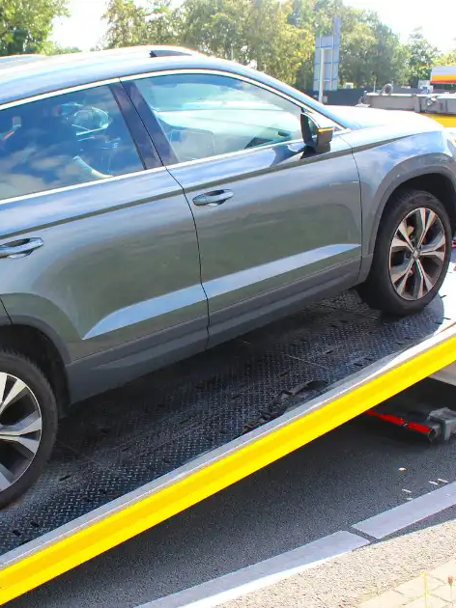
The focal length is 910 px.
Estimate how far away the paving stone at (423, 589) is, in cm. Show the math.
Opposite edges: (434, 578), (425, 605)
Physical span ~ 11.7 cm
Span in pixels = sqrt((434 - 425)**2 + (605 - 578)**2) = 28 px
Distance from the camera = focal length * physical span / span in pixels = 910 * 11.7 / 28 = 380.2 cm
